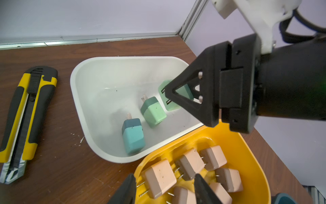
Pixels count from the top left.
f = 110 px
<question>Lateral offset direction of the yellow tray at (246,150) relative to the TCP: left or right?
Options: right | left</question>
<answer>right</answer>
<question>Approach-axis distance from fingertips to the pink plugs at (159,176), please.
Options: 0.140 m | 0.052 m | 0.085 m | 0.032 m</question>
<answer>0.052 m</answer>
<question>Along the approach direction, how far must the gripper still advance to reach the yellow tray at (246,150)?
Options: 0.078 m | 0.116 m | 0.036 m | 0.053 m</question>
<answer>0.116 m</answer>
